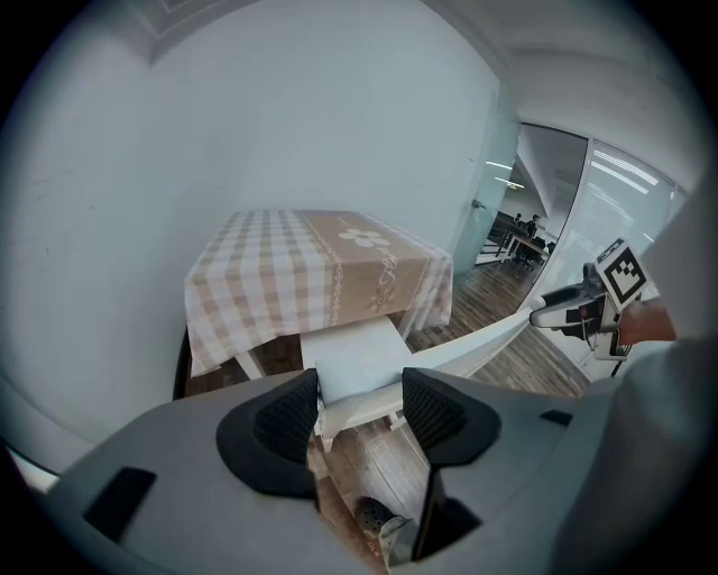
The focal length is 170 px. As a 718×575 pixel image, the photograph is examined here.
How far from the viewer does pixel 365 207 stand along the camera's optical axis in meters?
1.027

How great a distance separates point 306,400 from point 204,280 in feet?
1.124

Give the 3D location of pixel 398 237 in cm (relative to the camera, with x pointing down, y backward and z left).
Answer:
(-19.6, -64.9, -16.0)

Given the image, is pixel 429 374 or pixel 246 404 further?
pixel 429 374

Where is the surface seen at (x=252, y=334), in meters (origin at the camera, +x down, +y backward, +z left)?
(0.124, -0.390, 0.275)

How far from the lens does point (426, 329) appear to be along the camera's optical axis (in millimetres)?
1277

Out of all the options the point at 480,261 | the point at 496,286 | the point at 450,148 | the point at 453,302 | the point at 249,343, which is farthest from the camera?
the point at 480,261

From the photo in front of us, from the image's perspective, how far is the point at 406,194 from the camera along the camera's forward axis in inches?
43.97

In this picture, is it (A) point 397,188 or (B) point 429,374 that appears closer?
(B) point 429,374

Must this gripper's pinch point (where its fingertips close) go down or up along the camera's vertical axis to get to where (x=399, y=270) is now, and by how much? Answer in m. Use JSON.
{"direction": "up", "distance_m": 0.103}

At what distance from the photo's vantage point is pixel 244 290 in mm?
318

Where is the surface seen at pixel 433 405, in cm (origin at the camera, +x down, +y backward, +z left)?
(5.5, -6.5, -3.5)

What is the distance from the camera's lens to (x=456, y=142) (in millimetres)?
1014

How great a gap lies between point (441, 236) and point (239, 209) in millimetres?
1651

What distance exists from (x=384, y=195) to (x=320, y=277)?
0.918m

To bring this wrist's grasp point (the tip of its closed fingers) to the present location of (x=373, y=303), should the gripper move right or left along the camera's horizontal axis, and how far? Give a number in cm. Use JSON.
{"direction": "right", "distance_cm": 3.7}

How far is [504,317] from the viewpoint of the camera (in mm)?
1555

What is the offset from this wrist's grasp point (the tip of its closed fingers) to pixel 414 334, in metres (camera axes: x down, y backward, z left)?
(0.308, -1.114, -0.416)

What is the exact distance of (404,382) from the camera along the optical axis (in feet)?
0.307

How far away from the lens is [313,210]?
0.819 meters

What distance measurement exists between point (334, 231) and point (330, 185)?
1.566 ft

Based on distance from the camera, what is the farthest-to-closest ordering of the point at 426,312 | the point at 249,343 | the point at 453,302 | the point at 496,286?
the point at 496,286 → the point at 453,302 → the point at 426,312 → the point at 249,343

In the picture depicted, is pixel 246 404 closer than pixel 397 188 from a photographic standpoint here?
Yes

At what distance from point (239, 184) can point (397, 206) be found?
3.257 feet

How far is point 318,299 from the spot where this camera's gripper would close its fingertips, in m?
0.332

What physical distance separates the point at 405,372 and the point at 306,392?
0.190 feet

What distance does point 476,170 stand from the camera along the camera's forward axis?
4.148 ft
